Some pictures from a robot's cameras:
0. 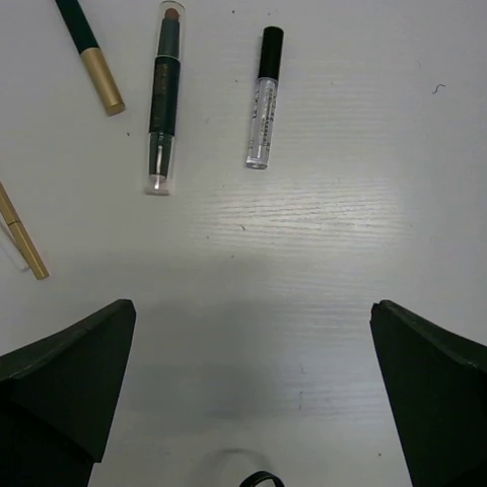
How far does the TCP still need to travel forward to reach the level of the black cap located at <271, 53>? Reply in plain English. The approach depth from the fingertips to the black cap located at <271, 53> is about 17.7 centimetres.
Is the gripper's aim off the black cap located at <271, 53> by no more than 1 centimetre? no
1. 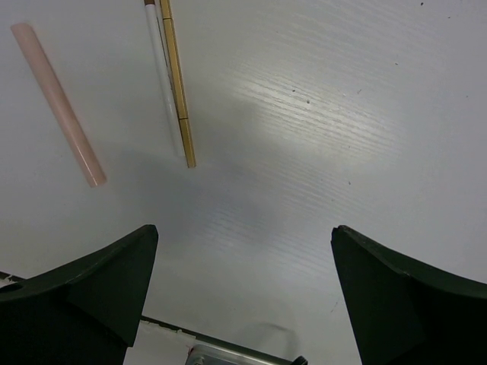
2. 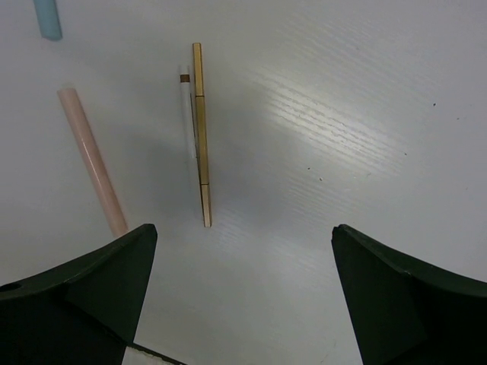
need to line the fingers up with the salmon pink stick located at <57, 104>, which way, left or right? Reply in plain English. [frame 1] To grasp the salmon pink stick located at <57, 104>, the jaws have to slide left.
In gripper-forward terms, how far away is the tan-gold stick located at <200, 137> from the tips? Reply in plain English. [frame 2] Projected onto the approach axis, the distance from the fingertips to the tan-gold stick located at <200, 137> comes to 11.2 centimetres.
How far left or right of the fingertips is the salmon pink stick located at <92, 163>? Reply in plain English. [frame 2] Relative to the jaws, the side-to-side position of the salmon pink stick located at <92, 163> is 13.1 centimetres left.
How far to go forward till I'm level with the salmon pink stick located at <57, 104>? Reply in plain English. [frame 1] Projected onto the approach axis, the distance from the fingertips to the salmon pink stick located at <57, 104> comes to 12.4 centimetres.
